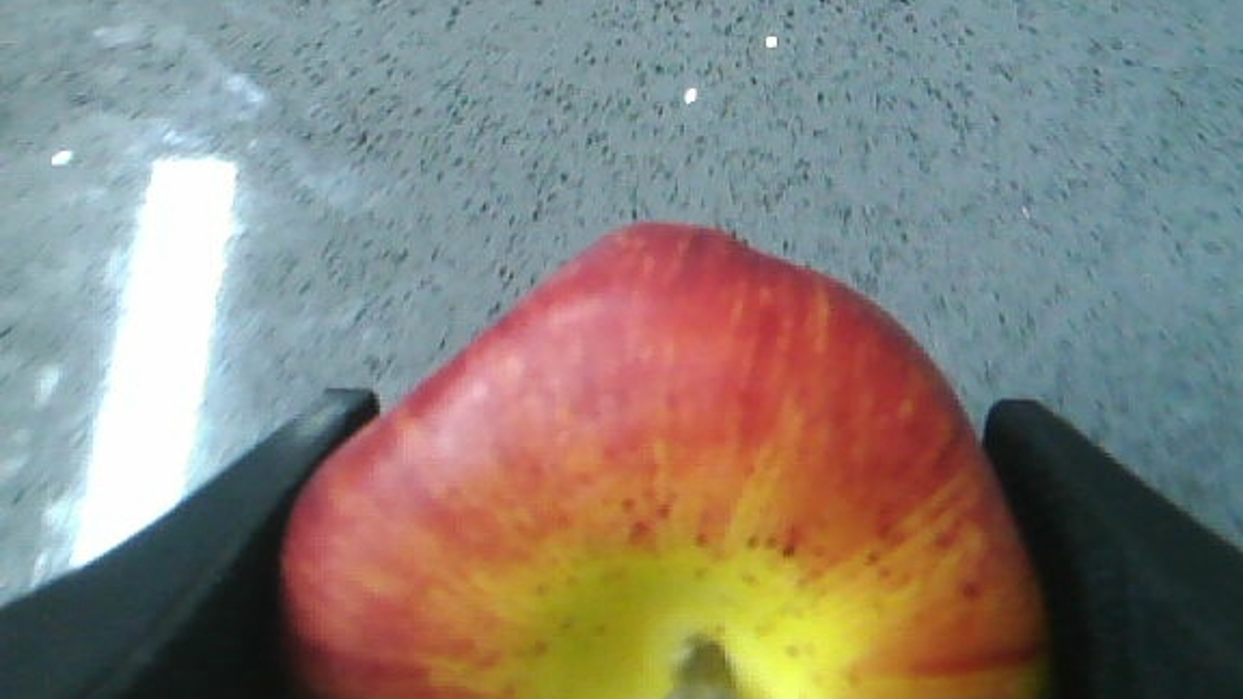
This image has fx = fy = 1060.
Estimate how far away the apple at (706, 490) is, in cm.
9.0
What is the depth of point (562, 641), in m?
0.083
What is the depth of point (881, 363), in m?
0.088
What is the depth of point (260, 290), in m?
0.298
